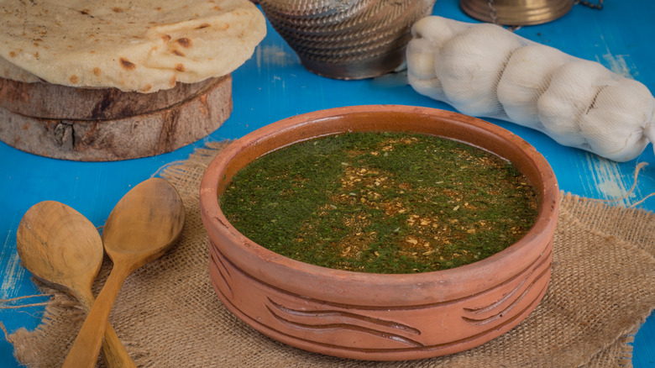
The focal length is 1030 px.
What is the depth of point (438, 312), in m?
0.486
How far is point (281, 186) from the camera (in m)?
0.568
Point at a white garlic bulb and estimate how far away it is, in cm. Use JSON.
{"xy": [473, 71], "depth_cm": 75.8}
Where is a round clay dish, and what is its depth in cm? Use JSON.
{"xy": [379, 297], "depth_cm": 47.4}
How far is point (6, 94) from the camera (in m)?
0.713
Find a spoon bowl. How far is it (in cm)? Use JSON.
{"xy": [60, 247], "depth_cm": 58.3}
